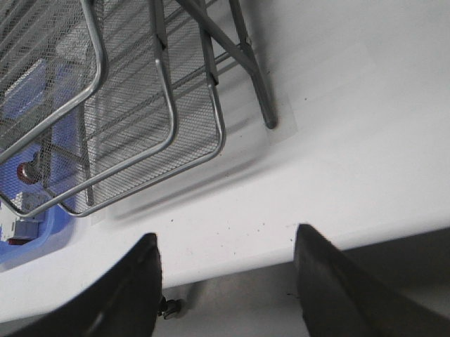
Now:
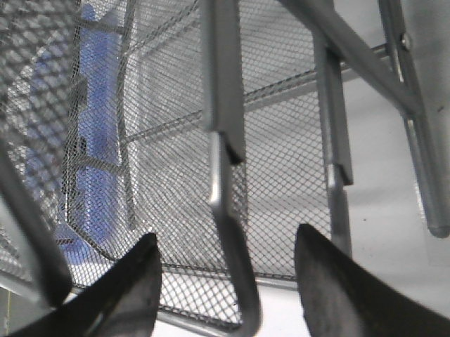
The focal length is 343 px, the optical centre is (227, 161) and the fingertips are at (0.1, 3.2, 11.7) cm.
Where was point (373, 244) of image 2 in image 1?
[245, 147]
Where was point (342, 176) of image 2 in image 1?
[213, 79]
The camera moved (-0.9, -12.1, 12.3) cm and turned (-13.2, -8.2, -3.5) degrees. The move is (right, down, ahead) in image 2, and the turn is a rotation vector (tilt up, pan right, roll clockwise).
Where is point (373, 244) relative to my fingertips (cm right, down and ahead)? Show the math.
Same point in image 1: (245, 147)
Lens distortion: small
Corrected for the turn = (245, 147) rotated by (13.2, 8.2, 3.5) degrees = (300, 67)
Parallax in y = 67 - 244 = -177 px
Pixels from centre = 67 - 161 = -94 px
Depth = (focal length · move down - pixels from centre · move ahead) / parallax = (343 · (-12.1) - (-94) · 12.3) / (-177) = (-4150.3 - (-1156.2)) / (-177) = -2994.1 / (-177) = 16.9 cm
Right of the camera = (x - centre x) · depth / focal length = (373 - 227) · 16.9 / 343 = 7.2 cm
Down from the camera = (y - centre y) · depth / focal length = (244 - 161) · 16.9 / 343 = 4.1 cm
From the fingertips = (right, down, depth) - fingertips = (7.2, 4.1, 16.9) - (0.1, 3.2, 11.7) = (7.1, 0.9, 5.2) cm
Between the fingers? no
